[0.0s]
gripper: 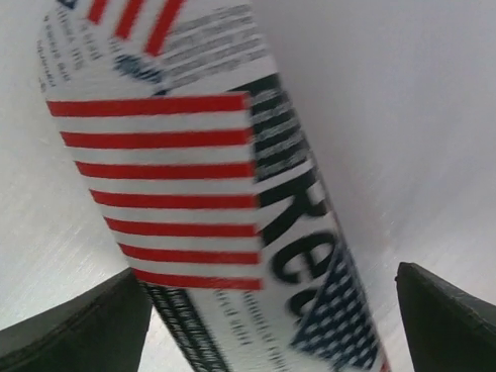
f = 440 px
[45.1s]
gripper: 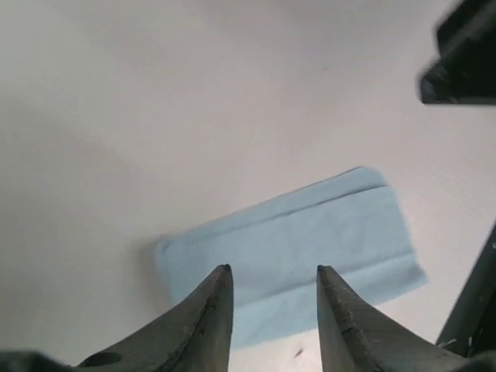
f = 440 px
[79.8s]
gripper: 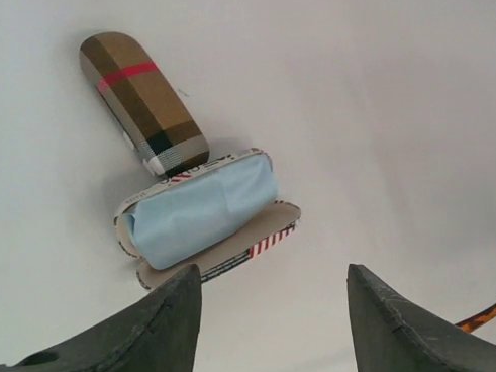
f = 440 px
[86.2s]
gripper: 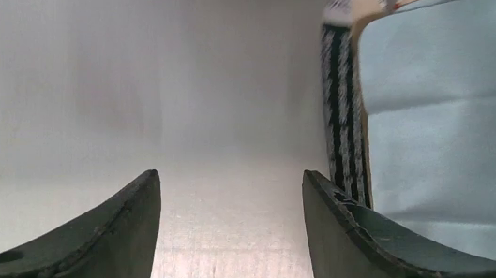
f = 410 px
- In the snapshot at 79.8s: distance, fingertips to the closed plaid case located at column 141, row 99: 12 in
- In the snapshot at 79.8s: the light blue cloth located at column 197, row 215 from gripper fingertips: 10 in
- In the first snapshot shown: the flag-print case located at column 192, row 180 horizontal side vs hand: Left
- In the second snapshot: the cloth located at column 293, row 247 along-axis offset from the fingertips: 2 in
